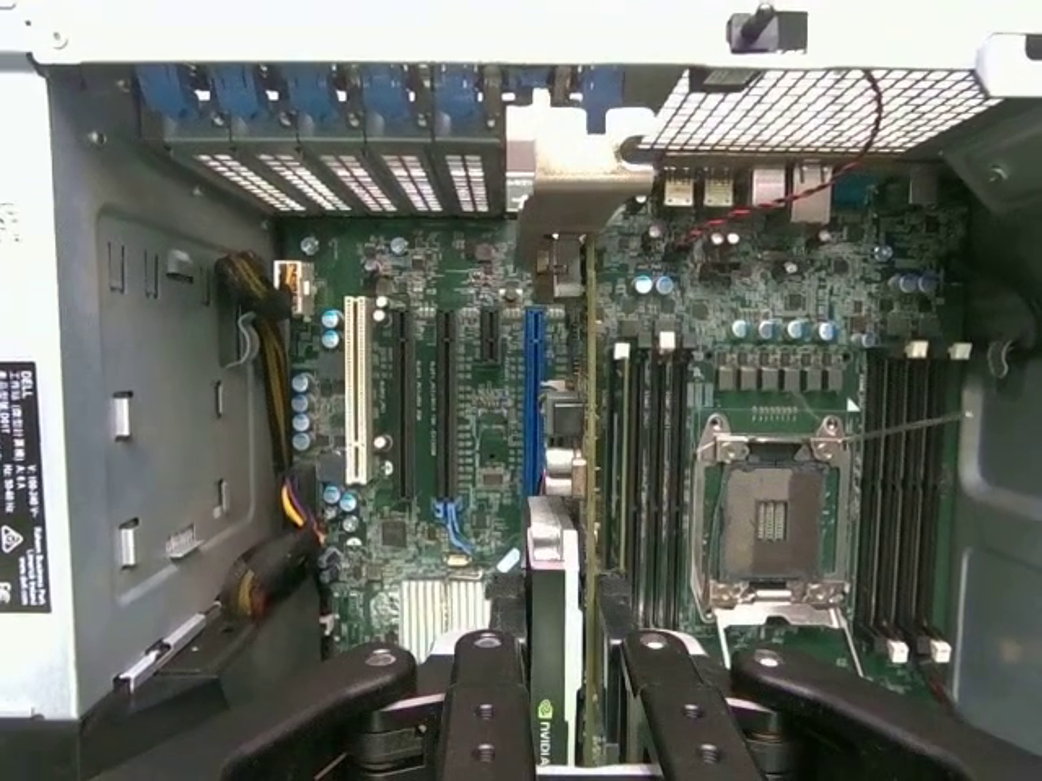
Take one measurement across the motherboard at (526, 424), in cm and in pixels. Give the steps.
Real size ≈ 31.8 cm
Edge pixels: (293, 418), (953, 436)
Size in the image = √((953 − 293)² + (436 − 418)²) = 660 px
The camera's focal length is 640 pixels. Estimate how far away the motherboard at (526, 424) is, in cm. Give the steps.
Depth = focal length × real size / size in the image = 640 × 31.8 / 660 = 30.8 cm
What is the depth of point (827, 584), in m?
0.311
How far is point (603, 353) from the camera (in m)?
0.306
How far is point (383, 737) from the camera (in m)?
0.093
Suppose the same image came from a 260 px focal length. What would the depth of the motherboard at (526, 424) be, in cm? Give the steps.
Depth = focal length × real size / size in the image = 260 × 31.8 / 660 = 12.5 cm
